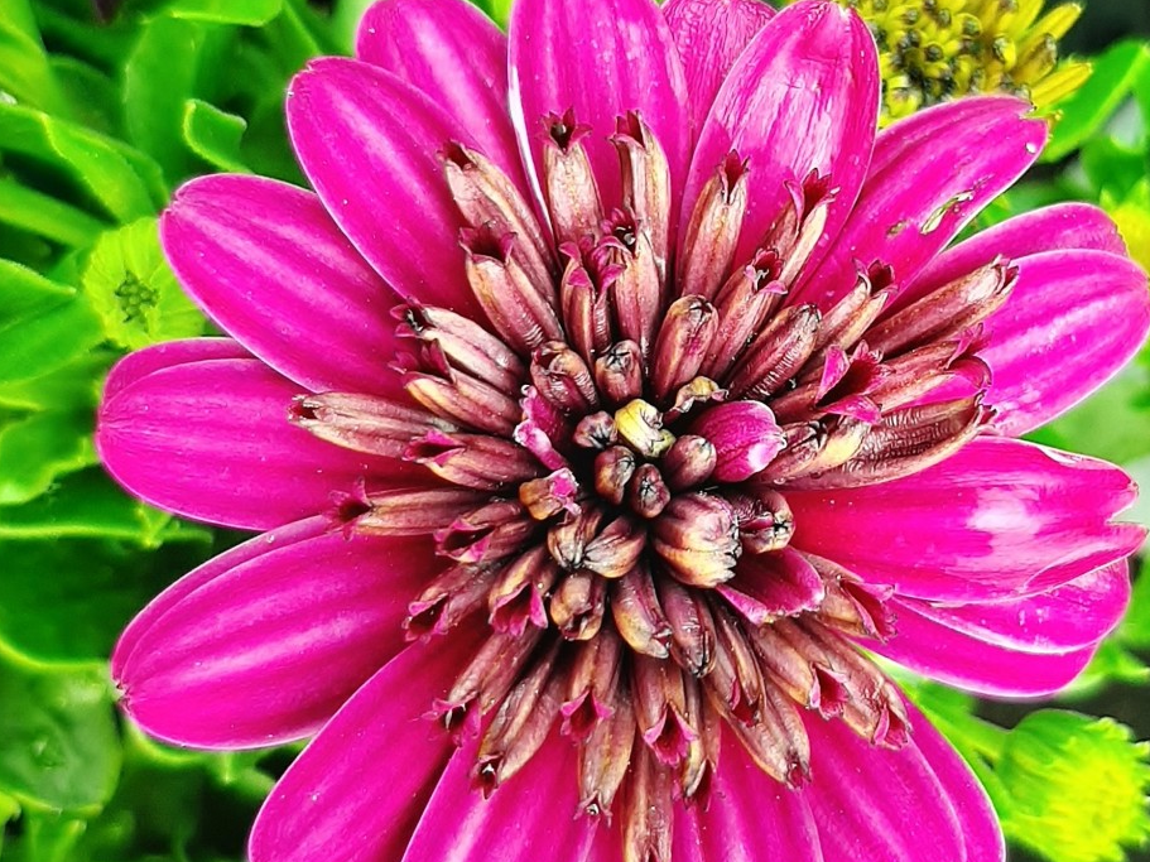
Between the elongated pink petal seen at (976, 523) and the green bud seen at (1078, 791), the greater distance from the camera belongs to the green bud.
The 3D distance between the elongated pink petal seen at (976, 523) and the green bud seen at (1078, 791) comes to 0.043 m.
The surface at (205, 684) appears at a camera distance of 0.091 m.
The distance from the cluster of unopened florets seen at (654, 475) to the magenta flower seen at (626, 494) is 0.002 m.
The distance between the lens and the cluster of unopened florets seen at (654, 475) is 0.091 m.
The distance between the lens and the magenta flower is 0.091 m.
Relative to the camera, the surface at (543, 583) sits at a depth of 0.089 m.
